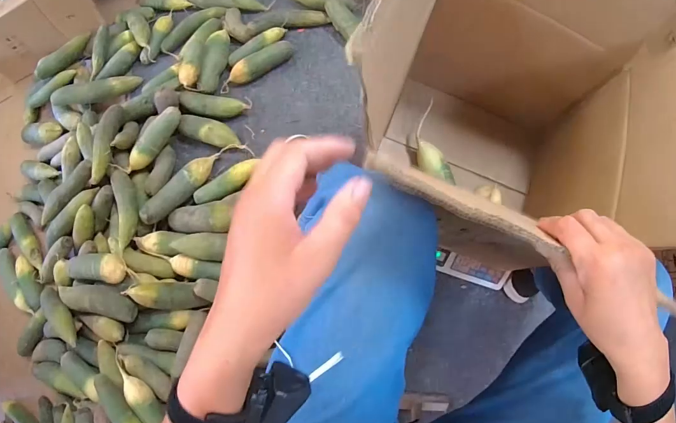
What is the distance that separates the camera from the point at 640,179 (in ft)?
1.21

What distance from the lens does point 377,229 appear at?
0.33 metres

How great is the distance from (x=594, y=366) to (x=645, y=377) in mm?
60

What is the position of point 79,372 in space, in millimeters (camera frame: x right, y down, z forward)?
(-591, 331, 683)

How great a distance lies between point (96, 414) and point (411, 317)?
26.34 inches

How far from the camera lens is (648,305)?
8.13 inches

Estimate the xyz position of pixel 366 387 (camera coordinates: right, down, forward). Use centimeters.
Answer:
(2.5, 15.9, 33.1)

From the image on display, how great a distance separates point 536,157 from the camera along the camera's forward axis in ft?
2.20

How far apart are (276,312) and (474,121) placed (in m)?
0.63

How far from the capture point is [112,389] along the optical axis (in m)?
0.60

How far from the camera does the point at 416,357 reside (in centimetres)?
75.1

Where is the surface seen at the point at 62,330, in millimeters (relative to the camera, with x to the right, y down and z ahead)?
(-566, 213, 623)

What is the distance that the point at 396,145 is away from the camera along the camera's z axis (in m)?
0.72

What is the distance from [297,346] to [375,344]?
0.07 meters

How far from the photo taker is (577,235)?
240 mm

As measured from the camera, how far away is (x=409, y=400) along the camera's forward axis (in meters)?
0.72

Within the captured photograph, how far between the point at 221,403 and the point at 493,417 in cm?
32.1
